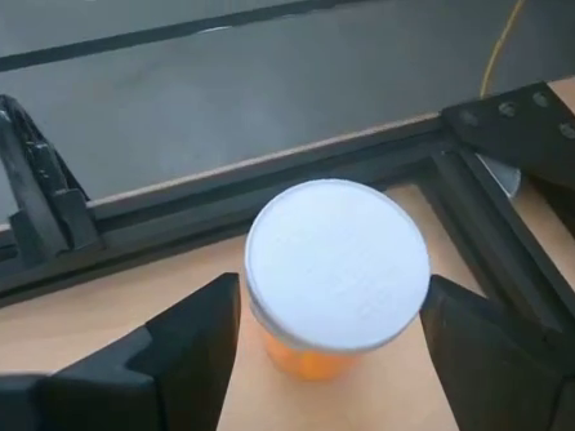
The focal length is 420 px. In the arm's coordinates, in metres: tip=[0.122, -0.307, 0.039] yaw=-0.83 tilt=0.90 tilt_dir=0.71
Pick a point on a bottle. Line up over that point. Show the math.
Bottle: at (334, 276)
Where the gripper would land: (332, 299)
Offset right in the picture ≈ -0.002 m
Offset up in the picture ≈ -0.001 m
Picture right, in the arm's axes = (cos(yaw), sin(yaw)) = (cos(-0.83), sin(-0.83)) = (0.675, -0.738)
Picture up, in the arm's axes = (-sin(yaw), cos(yaw)) = (0.738, 0.675)
Move = offset right × picture right + offset up × picture up = -0.002 × (0.675, -0.738) + (-0.001) × (0.738, 0.675) = (-0.002, 0.001) m
Target = tip + move = (0.122, -0.307) + (-0.002, 0.001) = (0.120, -0.306) m
Length of the move = √((-0.002)² + 0.001²) = 0.002 m
Lined up before the move (within 0.02 m)? 0.002 < 0.02, so yes
